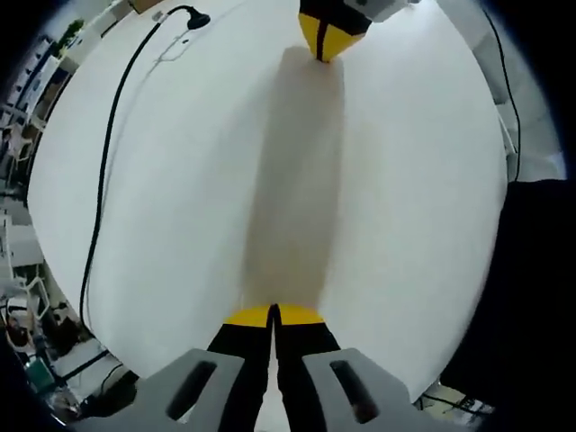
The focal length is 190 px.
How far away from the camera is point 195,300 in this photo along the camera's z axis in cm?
14.9

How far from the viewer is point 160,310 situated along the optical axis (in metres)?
0.15

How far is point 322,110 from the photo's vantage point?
0.484 ft

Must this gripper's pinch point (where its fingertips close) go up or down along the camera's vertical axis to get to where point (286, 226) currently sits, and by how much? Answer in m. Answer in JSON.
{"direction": "up", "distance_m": 0.044}

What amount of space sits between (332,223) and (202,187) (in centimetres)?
11.1

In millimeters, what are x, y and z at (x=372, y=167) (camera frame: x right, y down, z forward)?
(78, -43, 146)

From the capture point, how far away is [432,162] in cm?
14.5

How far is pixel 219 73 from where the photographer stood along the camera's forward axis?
153mm

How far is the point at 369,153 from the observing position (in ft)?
0.48

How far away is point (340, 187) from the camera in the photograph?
14.7 cm

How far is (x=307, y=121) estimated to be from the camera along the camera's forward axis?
148 mm

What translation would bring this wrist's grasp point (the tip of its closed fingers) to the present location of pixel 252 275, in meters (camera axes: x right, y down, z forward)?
(-0.020, -0.004, 0.022)

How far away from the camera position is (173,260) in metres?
0.15

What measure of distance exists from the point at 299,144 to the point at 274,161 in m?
0.03

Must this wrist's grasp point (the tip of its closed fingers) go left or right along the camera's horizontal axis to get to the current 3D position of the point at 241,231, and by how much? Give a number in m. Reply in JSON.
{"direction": "left", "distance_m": 0.028}

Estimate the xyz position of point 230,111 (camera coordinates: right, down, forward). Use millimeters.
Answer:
(-46, -97, 151)

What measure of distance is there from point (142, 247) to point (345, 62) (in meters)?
0.29

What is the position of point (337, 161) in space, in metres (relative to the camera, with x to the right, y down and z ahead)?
(0.047, -0.046, 0.147)

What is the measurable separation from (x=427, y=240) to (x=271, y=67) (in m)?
0.23

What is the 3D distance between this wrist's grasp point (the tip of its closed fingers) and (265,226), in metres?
0.05

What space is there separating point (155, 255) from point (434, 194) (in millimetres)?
280

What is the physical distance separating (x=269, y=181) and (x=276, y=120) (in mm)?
55
